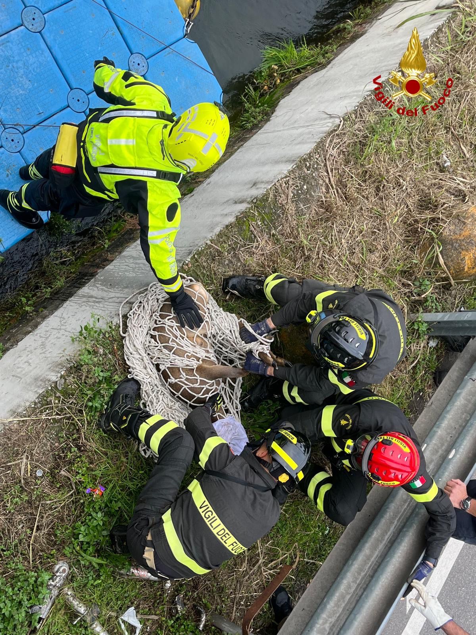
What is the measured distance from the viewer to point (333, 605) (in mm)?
3035

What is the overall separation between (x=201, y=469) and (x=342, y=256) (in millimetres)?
2246

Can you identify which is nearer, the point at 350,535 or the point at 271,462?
the point at 271,462

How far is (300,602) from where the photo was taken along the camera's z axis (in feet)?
10.6

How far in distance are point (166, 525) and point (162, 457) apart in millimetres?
398

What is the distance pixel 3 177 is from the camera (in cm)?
318

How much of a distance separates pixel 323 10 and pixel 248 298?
3.94 meters

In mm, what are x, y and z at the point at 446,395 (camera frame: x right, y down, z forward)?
(1965, 740, 3832)

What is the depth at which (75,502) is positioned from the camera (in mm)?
2746

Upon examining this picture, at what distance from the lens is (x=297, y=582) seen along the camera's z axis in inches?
138

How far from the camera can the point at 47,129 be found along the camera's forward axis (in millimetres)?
3277

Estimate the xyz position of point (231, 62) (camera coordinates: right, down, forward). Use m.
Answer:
(-0.07, -2.78, 4.43)

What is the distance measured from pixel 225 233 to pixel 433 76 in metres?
2.70

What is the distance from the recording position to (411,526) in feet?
10.5

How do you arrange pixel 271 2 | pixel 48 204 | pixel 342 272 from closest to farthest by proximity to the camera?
pixel 48 204
pixel 342 272
pixel 271 2

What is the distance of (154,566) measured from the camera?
2512 millimetres

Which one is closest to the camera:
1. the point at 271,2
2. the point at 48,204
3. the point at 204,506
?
the point at 204,506

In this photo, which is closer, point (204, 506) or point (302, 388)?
point (204, 506)

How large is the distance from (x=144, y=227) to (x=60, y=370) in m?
1.19

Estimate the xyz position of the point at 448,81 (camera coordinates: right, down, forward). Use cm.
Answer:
(213, -239, 410)

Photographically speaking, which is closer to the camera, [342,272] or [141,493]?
[141,493]

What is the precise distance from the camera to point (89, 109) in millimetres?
3379

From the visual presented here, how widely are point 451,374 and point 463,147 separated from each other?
7.87 feet
